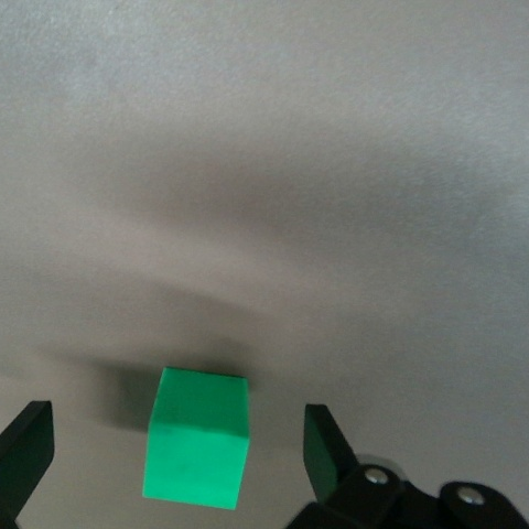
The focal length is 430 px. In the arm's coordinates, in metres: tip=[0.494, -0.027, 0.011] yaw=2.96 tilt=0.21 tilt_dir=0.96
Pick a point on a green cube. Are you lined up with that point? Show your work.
Green cube: at (194, 438)
Going straight down, the gripper lands at: (179, 430)
Gap right in the image: about 0.009 m
Gap up in the image: about 0.013 m
Image right, in the arm's axes = (cos(yaw), sin(yaw)) = (cos(2.96), sin(2.96)) = (-0.984, 0.181)
Image up, in the arm's axes = (-sin(yaw), cos(yaw)) = (-0.181, -0.984)
Move = gap right * image right + gap up * image up = 0.009 * (-0.984, 0.181) + 0.013 * (-0.181, -0.984) = (-0.011, -0.011) m
Target = tip + move = (0.494, -0.027) + (-0.011, -0.011) = (0.483, -0.038) m
Distance to move = sqrt((-0.011)^2 + (-0.011)^2) = 0.016 m
Lined up (within 0.02 m)? 0.016 < 0.02, so yes
